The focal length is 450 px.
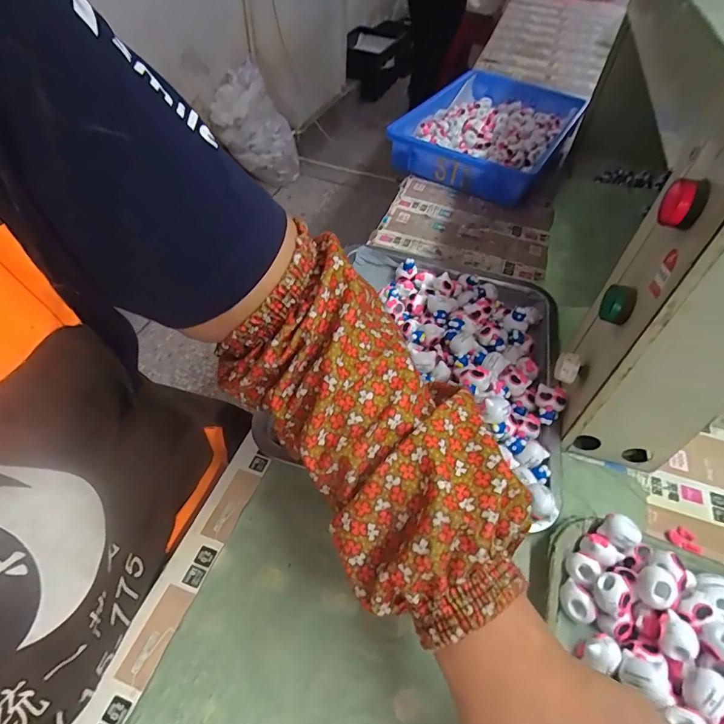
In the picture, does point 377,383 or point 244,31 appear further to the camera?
point 244,31

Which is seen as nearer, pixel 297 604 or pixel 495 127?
pixel 297 604

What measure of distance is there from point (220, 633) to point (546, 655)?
0.204 m

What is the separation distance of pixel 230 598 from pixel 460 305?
0.356 metres

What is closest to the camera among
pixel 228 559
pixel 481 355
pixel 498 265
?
pixel 228 559

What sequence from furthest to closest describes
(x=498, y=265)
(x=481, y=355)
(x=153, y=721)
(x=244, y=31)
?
(x=244, y=31), (x=498, y=265), (x=481, y=355), (x=153, y=721)

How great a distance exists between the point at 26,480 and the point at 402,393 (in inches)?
7.26

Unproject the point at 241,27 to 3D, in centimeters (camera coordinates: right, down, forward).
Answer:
(-50.6, -140.5, 189.1)

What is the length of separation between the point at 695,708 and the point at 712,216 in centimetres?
27.8

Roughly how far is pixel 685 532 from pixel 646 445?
72 millimetres

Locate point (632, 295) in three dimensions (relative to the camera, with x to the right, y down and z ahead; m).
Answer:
(0.193, -0.047, 0.322)

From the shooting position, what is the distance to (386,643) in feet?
0.983

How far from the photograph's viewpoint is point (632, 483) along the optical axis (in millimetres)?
389

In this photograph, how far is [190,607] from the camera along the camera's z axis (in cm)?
30.8

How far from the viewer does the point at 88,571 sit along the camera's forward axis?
0.798 feet

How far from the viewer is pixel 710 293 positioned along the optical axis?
26.2 centimetres

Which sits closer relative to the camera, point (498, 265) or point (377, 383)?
point (377, 383)

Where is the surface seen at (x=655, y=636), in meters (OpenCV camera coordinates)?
(0.190, 0.177, 0.291)

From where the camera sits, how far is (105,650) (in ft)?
0.884

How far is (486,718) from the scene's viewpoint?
0.675ft

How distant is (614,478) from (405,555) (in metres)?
0.272

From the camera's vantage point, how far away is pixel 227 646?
0.965 feet

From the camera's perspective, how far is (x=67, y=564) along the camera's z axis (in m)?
0.229
